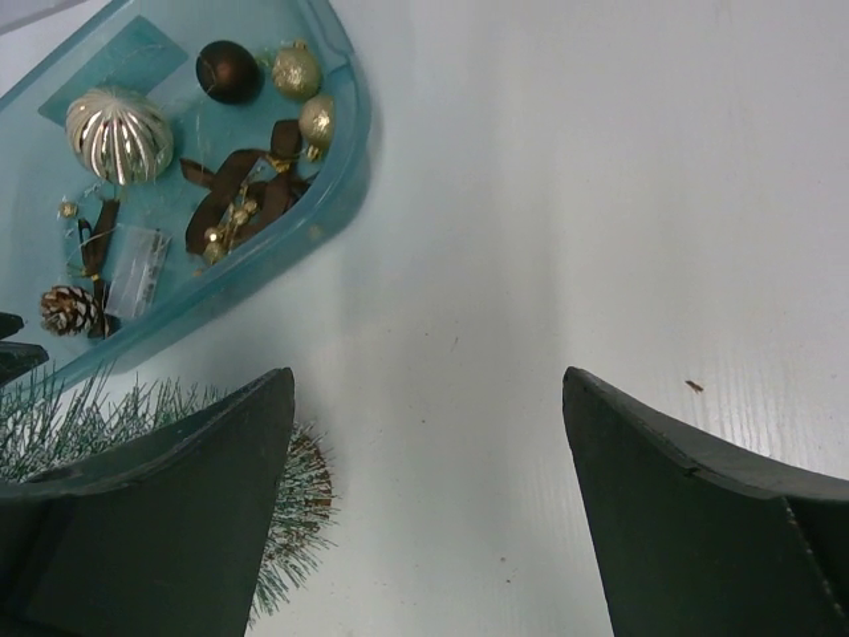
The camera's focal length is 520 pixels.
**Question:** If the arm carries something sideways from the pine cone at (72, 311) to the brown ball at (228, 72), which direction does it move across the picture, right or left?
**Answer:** Right

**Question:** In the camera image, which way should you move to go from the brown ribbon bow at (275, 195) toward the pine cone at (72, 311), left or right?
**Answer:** Left

